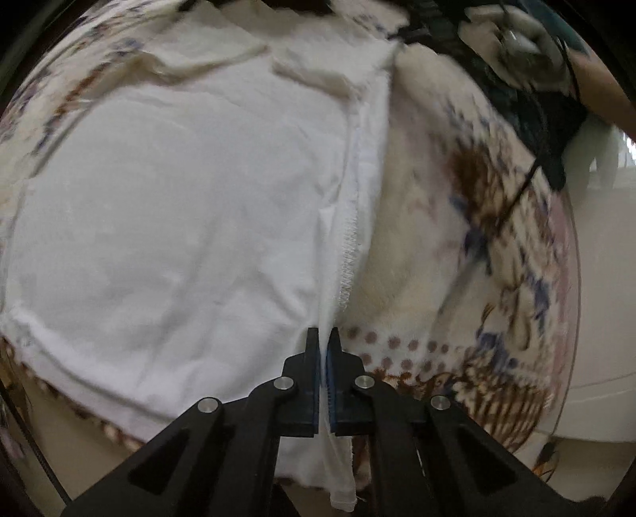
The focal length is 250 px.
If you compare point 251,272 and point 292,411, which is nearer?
point 292,411

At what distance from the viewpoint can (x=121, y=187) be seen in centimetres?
15.5

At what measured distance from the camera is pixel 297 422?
6.2 centimetres

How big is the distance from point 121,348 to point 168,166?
0.155 metres

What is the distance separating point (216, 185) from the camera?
172 millimetres

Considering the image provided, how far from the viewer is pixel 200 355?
0.500ft

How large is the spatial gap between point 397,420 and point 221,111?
0.254 m

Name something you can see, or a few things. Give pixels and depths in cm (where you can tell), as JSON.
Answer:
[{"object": "cream plush blanket", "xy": [417, 239]}, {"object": "white garment", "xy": [179, 219], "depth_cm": 16.3}]

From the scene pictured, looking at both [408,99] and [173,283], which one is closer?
[173,283]

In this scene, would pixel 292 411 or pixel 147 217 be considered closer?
pixel 292 411

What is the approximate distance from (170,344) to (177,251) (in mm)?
71

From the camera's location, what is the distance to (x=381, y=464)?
0.042m

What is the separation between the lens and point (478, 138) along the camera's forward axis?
25.0cm

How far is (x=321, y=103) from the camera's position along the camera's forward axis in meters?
0.204

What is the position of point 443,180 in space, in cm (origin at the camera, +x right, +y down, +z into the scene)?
(12.3, -8.3, 21.3)

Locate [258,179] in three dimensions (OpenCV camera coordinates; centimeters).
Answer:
(-5.0, -6.8, 18.2)

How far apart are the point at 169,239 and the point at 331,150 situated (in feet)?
0.504

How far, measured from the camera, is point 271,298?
169 millimetres
